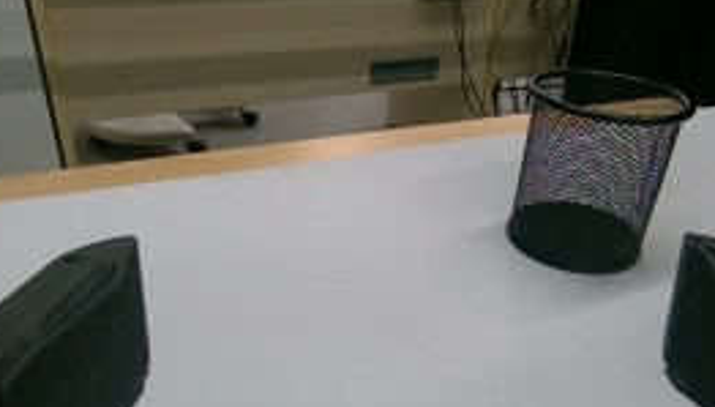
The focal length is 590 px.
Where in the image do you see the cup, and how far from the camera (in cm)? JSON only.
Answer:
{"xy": [596, 173], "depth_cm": 32.4}

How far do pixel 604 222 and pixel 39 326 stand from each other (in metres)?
0.322

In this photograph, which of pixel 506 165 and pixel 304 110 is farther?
pixel 304 110

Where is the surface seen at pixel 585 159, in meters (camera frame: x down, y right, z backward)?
(-0.023, 0.123, -0.323)

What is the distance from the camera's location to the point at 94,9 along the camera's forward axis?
4.168 ft

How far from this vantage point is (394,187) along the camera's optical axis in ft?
1.467

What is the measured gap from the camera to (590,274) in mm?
350

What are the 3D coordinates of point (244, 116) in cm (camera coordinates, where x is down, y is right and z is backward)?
(-33.0, -43.0, -225.6)

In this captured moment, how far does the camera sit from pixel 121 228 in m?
0.376

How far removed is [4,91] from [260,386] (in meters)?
1.261

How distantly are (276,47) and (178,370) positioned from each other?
129.7 cm

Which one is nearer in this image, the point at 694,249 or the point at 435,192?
the point at 694,249

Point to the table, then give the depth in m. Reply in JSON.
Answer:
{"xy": [337, 310], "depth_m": 0.310}

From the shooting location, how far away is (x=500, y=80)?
1.762 metres

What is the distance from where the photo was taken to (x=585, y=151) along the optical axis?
32.1cm

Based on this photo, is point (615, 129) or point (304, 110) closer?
point (615, 129)

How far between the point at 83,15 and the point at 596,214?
124.8 centimetres

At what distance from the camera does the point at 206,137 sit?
6.803 feet

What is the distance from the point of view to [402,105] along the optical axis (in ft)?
6.928
